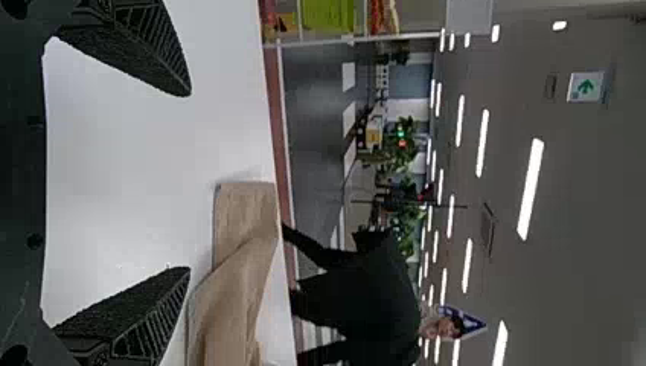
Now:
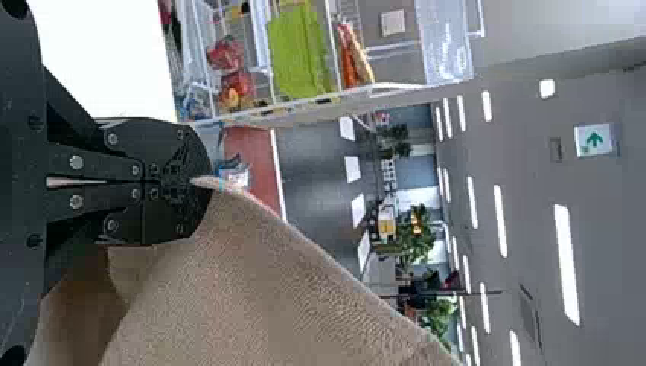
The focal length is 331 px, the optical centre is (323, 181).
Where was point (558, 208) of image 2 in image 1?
[536, 142]
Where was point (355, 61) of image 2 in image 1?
[384, 8]
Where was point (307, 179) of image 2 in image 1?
[306, 88]
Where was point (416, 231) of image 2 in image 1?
[401, 143]
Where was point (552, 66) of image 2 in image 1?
[566, 13]
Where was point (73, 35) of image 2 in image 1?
[228, 78]
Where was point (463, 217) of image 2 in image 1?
[448, 134]
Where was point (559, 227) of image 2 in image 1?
[532, 159]
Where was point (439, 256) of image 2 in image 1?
[418, 168]
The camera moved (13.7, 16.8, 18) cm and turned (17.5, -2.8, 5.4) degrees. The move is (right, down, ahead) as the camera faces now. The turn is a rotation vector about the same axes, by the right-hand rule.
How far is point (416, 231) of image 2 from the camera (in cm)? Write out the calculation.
In image 1: (401, 143)
Lens distortion: small
Corrected for the turn = (401, 143) rotated by (-17.5, 2.8, -5.4) degrees = (420, 237)
Parallax in y = 237 − 231 = 6 px, too small to triangulate
Depth ≈ 717.6 cm
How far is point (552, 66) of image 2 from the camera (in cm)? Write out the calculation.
In image 1: (566, 13)
Lens distortion: small
Corrected for the turn = (566, 13) rotated by (-17.5, 2.8, -5.4) degrees = (552, 102)
Parallax in y = 102 − 66 = 36 px
Pixels from centre = 102 − 181 = -79 px
Depth = (focal length × move down − pixels from centre × move ahead) / parallax = (331 × 16.8 − (-79) × 18) / 36 = (5560.8 − (-1422)) / 36 = 6982.8 / 36 = 194.0 cm
